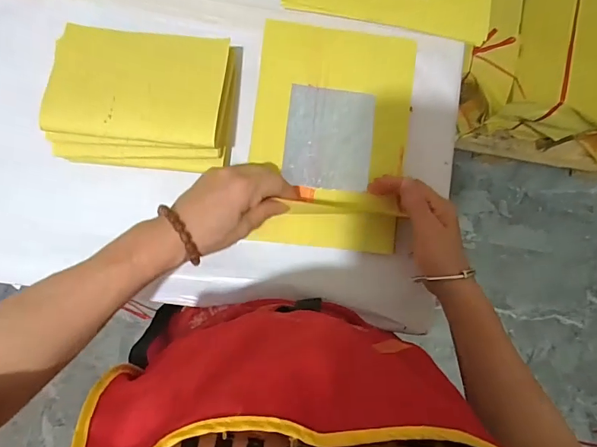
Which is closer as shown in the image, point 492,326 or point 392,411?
point 392,411

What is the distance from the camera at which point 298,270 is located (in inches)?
17.16

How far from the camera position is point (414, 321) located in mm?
447

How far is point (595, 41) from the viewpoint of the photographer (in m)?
1.084

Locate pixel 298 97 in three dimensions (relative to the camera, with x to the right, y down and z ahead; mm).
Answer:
(0, -130, 438)

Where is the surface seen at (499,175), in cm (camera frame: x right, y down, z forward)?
(66.0, -15.6, 139.1)

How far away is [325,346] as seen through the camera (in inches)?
9.80

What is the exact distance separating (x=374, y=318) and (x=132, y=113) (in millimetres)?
311

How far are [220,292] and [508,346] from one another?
27.1cm

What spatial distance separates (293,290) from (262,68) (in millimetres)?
231

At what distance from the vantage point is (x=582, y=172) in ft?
4.426

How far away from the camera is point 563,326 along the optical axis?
4.560 ft

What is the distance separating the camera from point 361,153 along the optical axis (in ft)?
1.437

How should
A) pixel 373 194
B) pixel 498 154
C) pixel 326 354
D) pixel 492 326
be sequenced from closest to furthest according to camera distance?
pixel 326 354, pixel 492 326, pixel 373 194, pixel 498 154

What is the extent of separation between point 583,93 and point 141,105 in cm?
116.9

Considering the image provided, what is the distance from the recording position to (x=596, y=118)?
1.099m

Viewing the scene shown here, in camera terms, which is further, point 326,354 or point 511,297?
point 511,297

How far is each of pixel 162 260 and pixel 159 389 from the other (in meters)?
0.127

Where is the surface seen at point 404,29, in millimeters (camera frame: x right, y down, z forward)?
(116, -211, 460)

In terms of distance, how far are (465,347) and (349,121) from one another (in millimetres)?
245

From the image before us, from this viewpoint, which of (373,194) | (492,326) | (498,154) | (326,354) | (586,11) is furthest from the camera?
(498,154)

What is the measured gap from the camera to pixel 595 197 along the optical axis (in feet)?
4.578

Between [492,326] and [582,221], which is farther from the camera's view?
[582,221]
